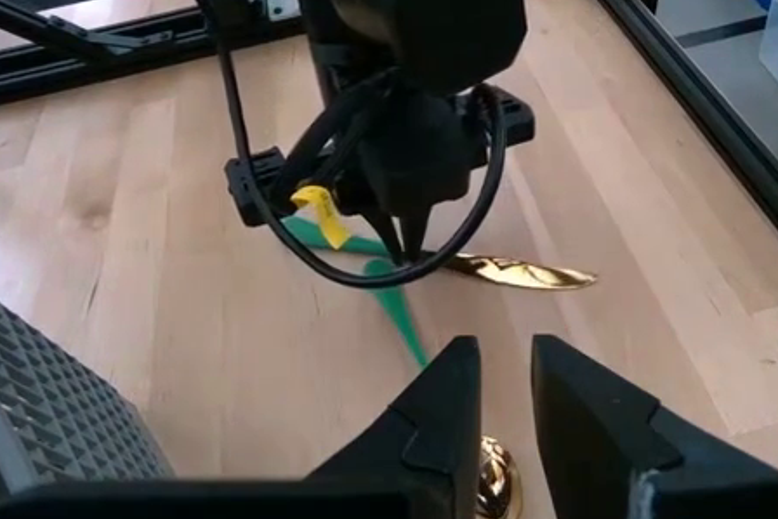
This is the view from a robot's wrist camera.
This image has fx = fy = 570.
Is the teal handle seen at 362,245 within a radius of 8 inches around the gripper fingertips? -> No.
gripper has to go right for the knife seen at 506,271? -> Yes.
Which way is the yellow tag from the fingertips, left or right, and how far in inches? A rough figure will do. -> Measured left/right from the fingertips, the yellow tag sits 3 inches left.
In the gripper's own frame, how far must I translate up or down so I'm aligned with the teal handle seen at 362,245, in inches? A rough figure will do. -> For the arm to point straight at the teal handle seen at 362,245, its up/down shift in the gripper's own frame is 3 inches down.
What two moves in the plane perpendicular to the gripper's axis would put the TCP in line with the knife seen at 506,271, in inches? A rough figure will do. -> The sideways and vertical offset from the gripper's axis to the knife seen at 506,271 is 1 inch right and 3 inches down.
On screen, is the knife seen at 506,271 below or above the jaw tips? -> In the shot, the knife seen at 506,271 is above the jaw tips.
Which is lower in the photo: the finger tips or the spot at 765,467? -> In the photo, the spot at 765,467 appears lower than the finger tips.
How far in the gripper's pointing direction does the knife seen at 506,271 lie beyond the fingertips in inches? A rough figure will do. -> Along where the gripper points, the separation between its tips and the knife seen at 506,271 is 10 inches.
